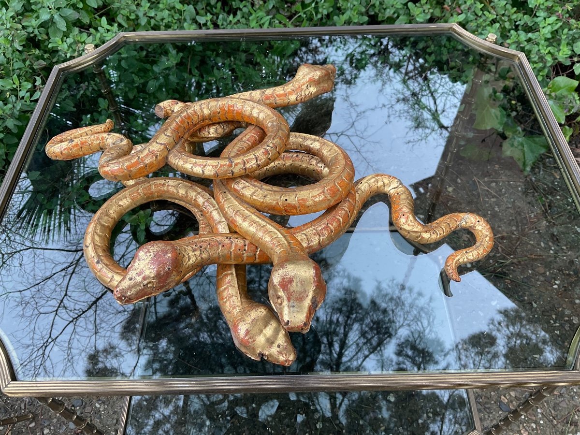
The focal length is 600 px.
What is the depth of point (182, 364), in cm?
73.8
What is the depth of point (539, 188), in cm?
87.7
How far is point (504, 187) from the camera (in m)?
0.897
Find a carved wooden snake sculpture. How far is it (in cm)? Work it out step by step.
Pixel: (241, 208)
Endpoints: (50, 156), (492, 243)
Span in pixels = √((492 - 50)² + (243 - 156)²) = 450 px
Actual span ≈ 55.0 cm
Distance = focal length · actual span / span in pixels = 600 · 55.0 / 450 = 73.3 cm
